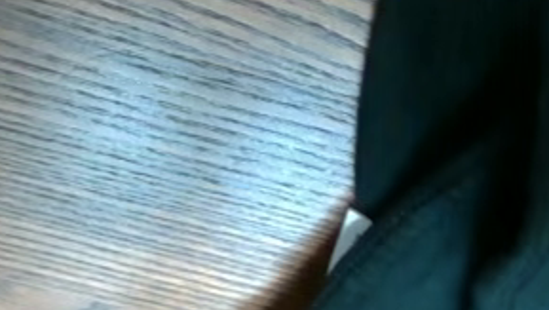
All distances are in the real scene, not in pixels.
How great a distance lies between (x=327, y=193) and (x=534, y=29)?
0.061 meters

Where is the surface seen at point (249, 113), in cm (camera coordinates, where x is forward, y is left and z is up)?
(14.5, 0.6, 1.0)

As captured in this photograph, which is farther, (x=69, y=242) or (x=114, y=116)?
(x=69, y=242)

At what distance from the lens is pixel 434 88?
14.0 cm

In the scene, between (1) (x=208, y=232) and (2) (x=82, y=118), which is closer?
(2) (x=82, y=118)

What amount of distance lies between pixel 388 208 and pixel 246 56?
0.056 m

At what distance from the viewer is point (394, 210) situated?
159 millimetres

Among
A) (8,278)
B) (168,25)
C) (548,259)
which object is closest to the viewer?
(168,25)

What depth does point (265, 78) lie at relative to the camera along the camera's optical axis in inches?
5.49

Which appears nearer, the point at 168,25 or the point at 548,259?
the point at 168,25

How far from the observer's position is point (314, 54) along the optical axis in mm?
136

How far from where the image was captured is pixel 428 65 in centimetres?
13.7

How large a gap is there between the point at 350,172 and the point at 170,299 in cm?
7.0

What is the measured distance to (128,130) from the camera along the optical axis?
0.148 m

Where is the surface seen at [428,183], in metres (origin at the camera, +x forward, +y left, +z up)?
(0.153, -0.038, -0.007)

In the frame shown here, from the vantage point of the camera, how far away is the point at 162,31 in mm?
133

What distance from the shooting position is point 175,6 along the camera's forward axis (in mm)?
129

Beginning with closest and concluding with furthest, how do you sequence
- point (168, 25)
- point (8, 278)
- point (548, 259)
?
point (168, 25), point (548, 259), point (8, 278)

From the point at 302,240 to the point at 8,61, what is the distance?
0.087 meters

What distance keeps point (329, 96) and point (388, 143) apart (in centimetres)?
2.0

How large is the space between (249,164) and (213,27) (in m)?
0.037

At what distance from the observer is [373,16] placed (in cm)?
13.1

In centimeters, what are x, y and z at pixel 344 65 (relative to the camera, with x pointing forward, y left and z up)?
(13.7, -1.5, 2.0)
